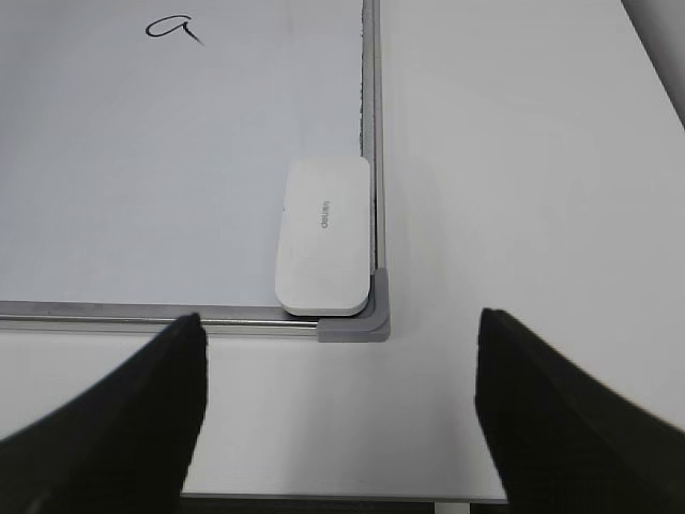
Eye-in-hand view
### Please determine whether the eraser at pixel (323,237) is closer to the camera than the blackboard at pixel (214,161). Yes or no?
yes

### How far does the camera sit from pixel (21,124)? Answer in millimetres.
465 millimetres

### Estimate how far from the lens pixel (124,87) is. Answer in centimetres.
49.1 centimetres

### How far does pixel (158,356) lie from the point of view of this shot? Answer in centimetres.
9.6 centimetres

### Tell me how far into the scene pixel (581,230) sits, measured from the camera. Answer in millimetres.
399 millimetres

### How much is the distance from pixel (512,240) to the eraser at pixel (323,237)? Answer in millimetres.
142 millimetres

